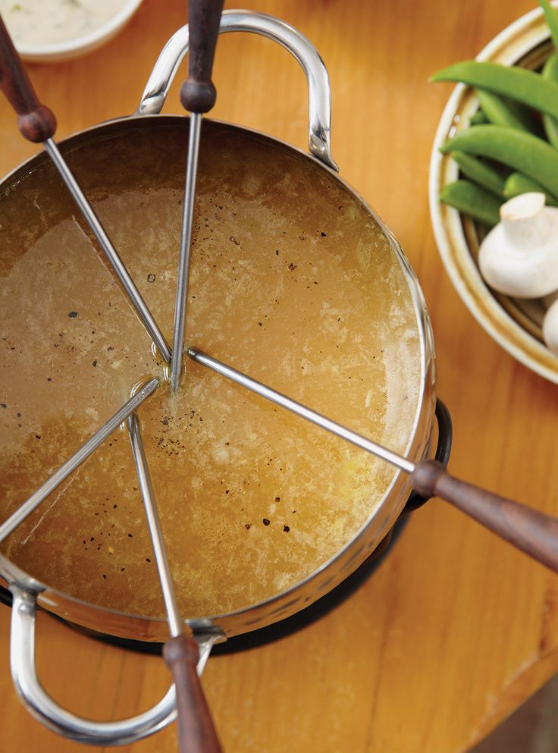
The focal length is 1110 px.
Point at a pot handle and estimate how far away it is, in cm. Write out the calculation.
Location: (63, 715)
Edge pixels: (10, 654), (164, 726)
Size in pixels = sqrt((164 - 10)^2 + (726 - 654)^2) = 170 px
True size ≈ 7.2 cm
Distance from the camera = focal length * true size / size in pixels = 1110 * 7.2 / 170 = 47.0 cm
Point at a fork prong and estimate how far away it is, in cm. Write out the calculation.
Location: (108, 249)
Edge pixels: (48, 139), (169, 360)
Size in pixels = sqrt((169 - 48)^2 + (360 - 139)^2) = 252 px
True size ≈ 11.0 cm
Distance from the camera = focal length * true size / size in pixels = 1110 * 11.0 / 252 = 48.5 cm
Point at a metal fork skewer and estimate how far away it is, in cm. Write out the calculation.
Location: (184, 251)
Edge pixels: (173, 390), (195, 112)
Size in pixels = sqrt((195 - 173)^2 + (390 - 112)^2) = 279 px
True size ≈ 12.2 cm
Distance from the camera = focal length * true size / size in pixels = 1110 * 12.2 / 279 = 48.5 cm
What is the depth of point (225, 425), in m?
0.538
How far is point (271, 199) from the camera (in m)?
0.557
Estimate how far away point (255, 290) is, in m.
0.551
